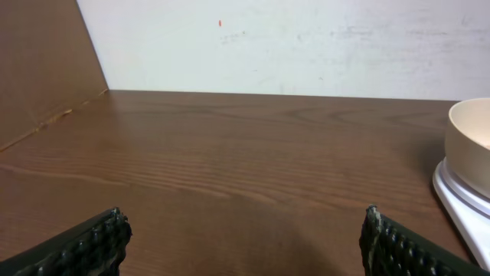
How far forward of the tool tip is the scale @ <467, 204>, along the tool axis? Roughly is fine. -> 14 cm
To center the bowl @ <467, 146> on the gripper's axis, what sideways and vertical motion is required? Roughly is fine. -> right 22 cm; down 4 cm
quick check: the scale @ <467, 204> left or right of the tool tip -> right
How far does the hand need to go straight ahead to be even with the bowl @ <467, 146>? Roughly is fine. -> 15 cm
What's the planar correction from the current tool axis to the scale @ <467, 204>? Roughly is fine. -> right 24 cm; down 11 cm
